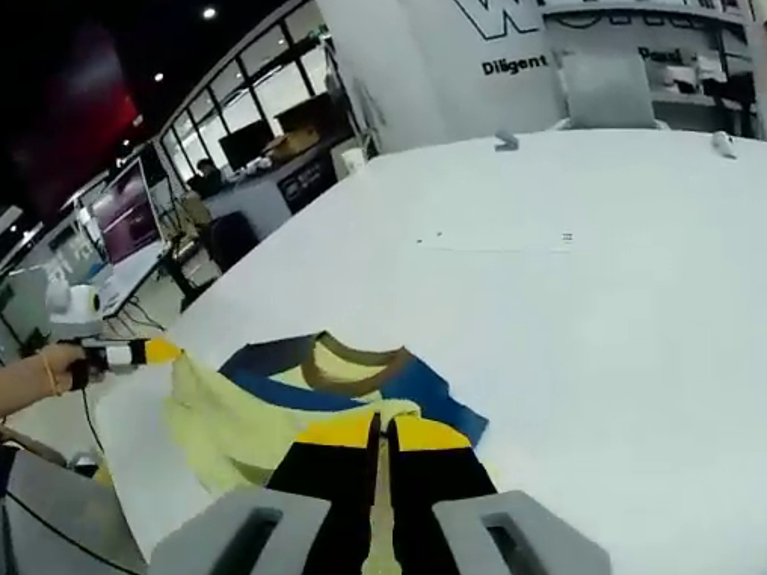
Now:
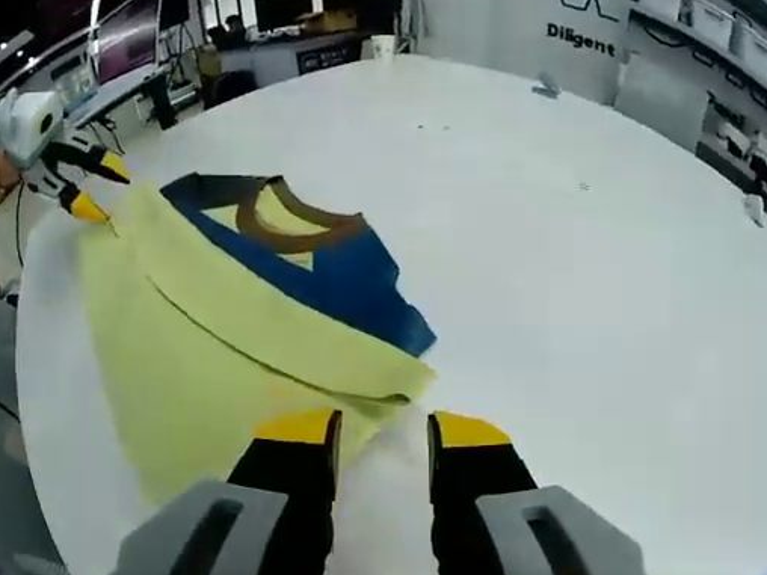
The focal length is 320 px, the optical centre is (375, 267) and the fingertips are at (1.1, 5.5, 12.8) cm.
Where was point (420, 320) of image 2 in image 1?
[472, 414]
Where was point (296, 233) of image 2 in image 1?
[359, 377]
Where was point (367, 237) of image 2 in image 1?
[416, 365]
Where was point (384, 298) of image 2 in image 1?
[444, 408]
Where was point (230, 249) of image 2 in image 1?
[310, 406]
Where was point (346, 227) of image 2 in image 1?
[397, 361]
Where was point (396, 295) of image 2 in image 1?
[452, 402]
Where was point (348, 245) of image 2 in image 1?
[403, 376]
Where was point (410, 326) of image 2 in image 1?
[466, 422]
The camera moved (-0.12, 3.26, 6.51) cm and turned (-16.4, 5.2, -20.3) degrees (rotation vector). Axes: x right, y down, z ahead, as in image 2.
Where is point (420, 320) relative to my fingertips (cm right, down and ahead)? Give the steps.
Same point in image 1: (472, 414)
Lens distortion: too large to triangulate
Depth ≈ 19.0 cm
Right of the camera = (x - centre x) * depth / focal length = (420 - 375) * 19.0 / 320 = 2.7 cm
Down from the camera = (y - centre y) * depth / focal length = (320 - 267) * 19.0 / 320 = 3.1 cm
From the fingertips = (right, down, depth) - fingertips = (2.7, 3.1, 19.0) - (1.1, 5.5, 12.8) = (1.6, -2.4, 6.2) cm
Is that point where the fingertips would close? no
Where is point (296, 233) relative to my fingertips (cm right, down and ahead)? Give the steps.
Same point in image 1: (359, 377)
Lens distortion: too large to triangulate
Depth ≈ 25.6 cm
Right of the camera ≈ -6.5 cm
Down from the camera ≈ -2.8 cm
From the fingertips = (right, down, depth) - fingertips = (-6.5, -2.8, 25.6) - (1.1, 5.5, 12.8) = (-7.6, -8.3, 12.8) cm
Is that point where the fingertips would close? no
